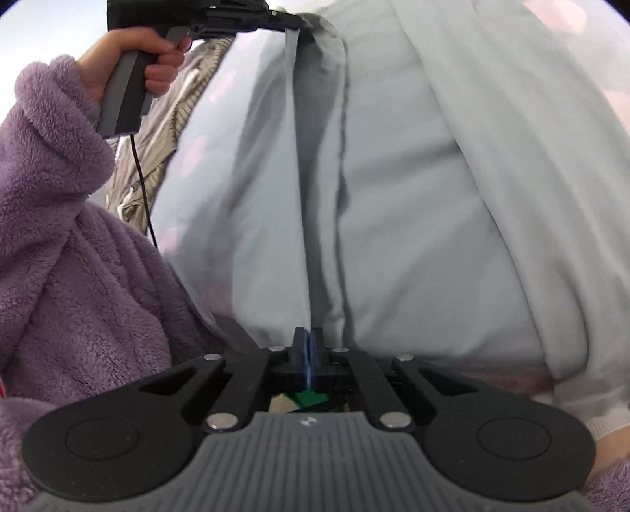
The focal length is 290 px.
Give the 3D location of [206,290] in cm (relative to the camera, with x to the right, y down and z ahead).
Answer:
(-10.8, 2.5, 29.1)

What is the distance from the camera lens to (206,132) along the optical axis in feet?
1.289

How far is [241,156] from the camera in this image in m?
0.279

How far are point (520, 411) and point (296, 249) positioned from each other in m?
0.168

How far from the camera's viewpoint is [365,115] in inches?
7.85

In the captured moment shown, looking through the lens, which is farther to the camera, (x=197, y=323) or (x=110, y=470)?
(x=197, y=323)

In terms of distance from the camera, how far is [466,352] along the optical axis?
0.140 m

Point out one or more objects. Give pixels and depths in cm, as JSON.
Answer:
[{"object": "striped brown garment", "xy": [165, 130], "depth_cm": 47.7}]

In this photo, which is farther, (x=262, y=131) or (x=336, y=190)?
(x=262, y=131)

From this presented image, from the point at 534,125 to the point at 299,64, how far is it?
0.253 meters

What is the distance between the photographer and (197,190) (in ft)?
1.123

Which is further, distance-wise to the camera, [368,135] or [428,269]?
[368,135]

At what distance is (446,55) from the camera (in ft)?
0.568

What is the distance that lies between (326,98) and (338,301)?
0.589 ft

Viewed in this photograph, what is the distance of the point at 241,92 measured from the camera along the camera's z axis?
366 millimetres

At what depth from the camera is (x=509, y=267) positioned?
12.4cm

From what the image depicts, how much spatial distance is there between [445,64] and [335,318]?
21.0cm

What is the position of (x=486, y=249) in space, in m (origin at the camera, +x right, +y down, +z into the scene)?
(0.090, -0.008, 0.132)
